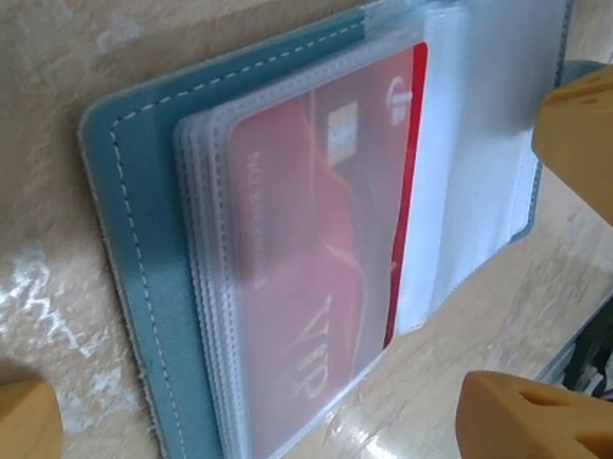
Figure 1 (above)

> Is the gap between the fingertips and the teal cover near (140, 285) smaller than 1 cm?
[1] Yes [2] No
2
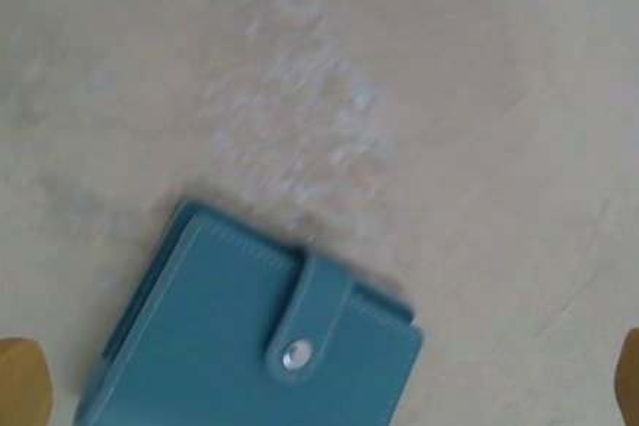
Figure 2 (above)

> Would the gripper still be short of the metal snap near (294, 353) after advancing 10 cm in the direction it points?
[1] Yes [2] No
2
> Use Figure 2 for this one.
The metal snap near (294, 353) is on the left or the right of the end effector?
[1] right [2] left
2
